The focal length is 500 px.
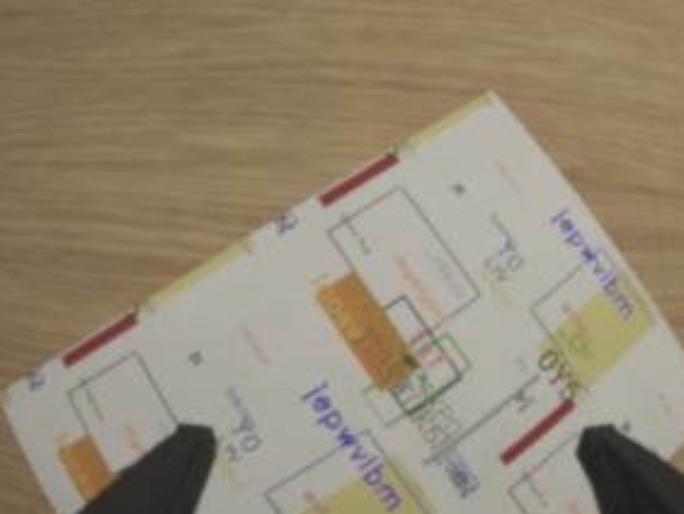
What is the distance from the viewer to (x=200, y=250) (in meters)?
0.221

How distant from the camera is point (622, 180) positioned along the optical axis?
0.236 metres

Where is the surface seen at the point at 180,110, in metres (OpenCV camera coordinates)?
(-0.083, -0.074, 0.238)

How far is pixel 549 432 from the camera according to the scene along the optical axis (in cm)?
20.5

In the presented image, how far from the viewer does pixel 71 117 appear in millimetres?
236

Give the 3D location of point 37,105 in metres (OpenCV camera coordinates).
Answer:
(-0.173, -0.082, 0.237)

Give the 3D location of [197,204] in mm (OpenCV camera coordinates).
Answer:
(-67, -24, 226)

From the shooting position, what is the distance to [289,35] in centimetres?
25.1

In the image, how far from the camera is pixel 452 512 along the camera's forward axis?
0.641 feet

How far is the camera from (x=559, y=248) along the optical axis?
0.741ft

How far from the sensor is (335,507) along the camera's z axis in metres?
0.195

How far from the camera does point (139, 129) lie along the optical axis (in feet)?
0.771
